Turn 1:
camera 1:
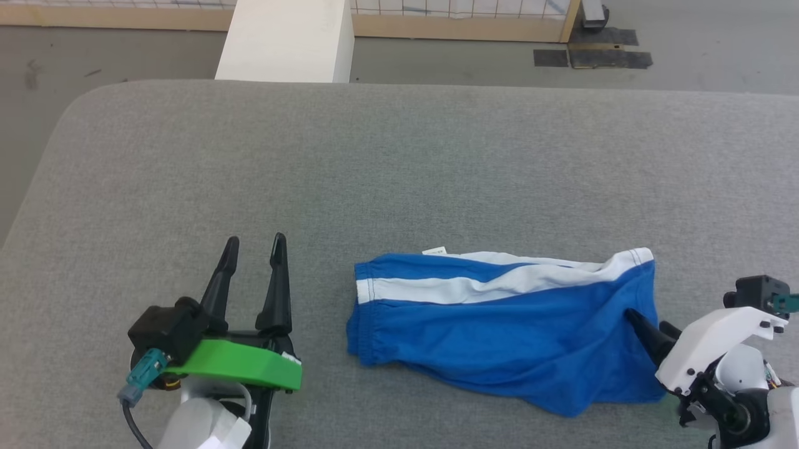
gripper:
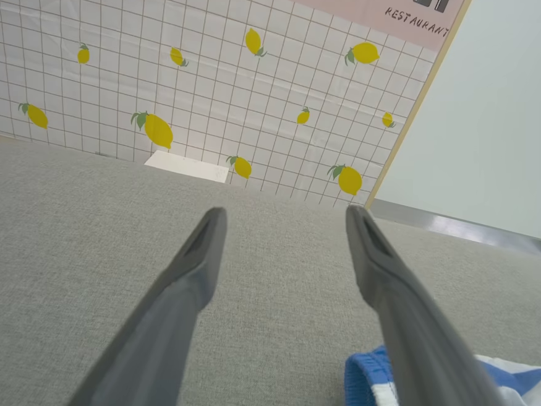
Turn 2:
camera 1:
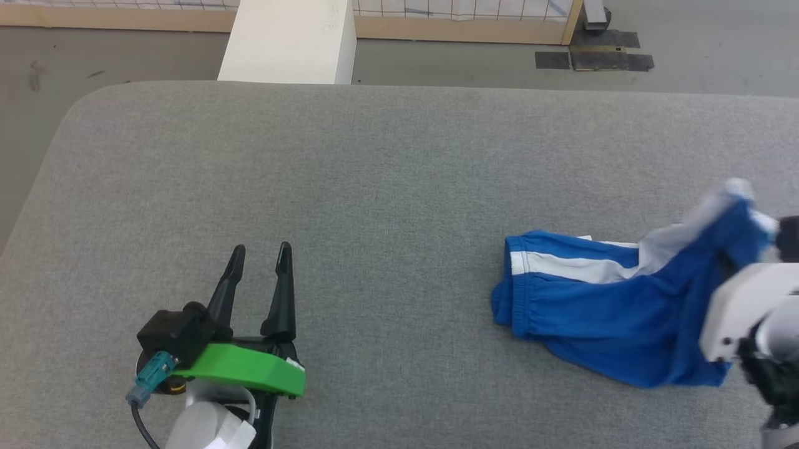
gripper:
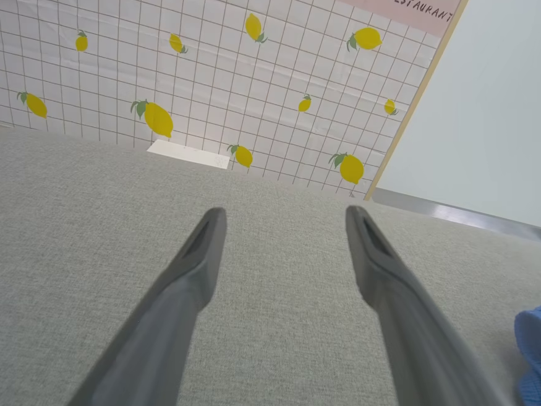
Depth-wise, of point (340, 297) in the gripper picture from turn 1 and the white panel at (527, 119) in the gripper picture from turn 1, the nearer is point (340, 297) in the gripper picture from turn 1.
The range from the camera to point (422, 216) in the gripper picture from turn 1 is 1233 mm.
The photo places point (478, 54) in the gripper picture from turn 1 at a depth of 905 mm.
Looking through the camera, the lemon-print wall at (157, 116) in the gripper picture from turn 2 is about 850 mm away.
